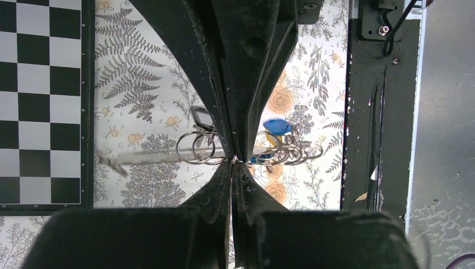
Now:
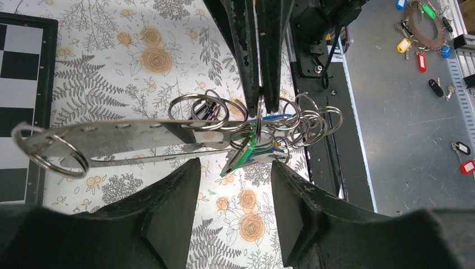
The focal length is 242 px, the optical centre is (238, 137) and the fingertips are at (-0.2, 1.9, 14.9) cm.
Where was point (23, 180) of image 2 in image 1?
[77, 134]
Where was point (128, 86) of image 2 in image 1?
[165, 44]
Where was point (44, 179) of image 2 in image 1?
[93, 131]
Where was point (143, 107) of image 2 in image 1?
[179, 69]
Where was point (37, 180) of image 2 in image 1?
[88, 133]
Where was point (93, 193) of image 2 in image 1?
[133, 148]
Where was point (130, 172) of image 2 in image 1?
[166, 133]
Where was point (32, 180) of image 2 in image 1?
[84, 134]
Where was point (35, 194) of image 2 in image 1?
[87, 146]
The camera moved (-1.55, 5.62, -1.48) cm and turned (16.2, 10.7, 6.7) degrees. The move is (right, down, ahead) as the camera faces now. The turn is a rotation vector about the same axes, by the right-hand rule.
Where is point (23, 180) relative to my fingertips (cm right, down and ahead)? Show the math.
Same point in image 1: (77, 134)
Lens distortion: small
Without the rotation = (77, 134) rotated by (-16.2, -10.7, -6.7) degrees = (-5, 236)
Shift in y = 236 − 180 = 56 px
Pixels from centre = 236 − 137 = 99 px
Depth = (focal length × move down − pixels from centre × move ahead) ÷ shift = (242 × 5.62 − 99 × (-1.48)) ÷ 56 = (1360.04 − (-146.52)) ÷ 56 = 1506.56 ÷ 56 = 26.9 cm
Right of the camera ≈ -24.3 cm
Down from the camera ≈ 4.9 cm
Offset = (right, down, depth) − fingertips = (-24.3, 4.9, 26.9) − (-0.2, 1.9, 14.9) = (-24.1, 3.0, 12.0) cm
Between the fingers? no
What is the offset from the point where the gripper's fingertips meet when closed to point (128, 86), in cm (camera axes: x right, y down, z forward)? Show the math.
Same point in image 1: (165, 44)
Lens distortion: small
Without the rotation = (165, 44) rotated by (-16.2, -10.7, -6.7) degrees = (112, 124)
Shift in y = 124 − 86 = 38 px
Pixels from centre = 124 − 137 = -13 px
Depth = (focal length × move down − pixels from centre × move ahead) ÷ shift = (242 × 5.62 − (-13) × (-1.48)) ÷ 38 = (1360.04 − 19.24) ÷ 38 = 1340.8 ÷ 38 = 35.3 cm
Right of the camera ≈ -16.2 cm
Down from the camera ≈ -7.5 cm
Offset = (right, down, depth) − fingertips = (-16.2, -7.5, 35.3) − (-0.2, 1.9, 14.9) = (-16.0, -9.4, 20.4) cm
Between the fingers? no
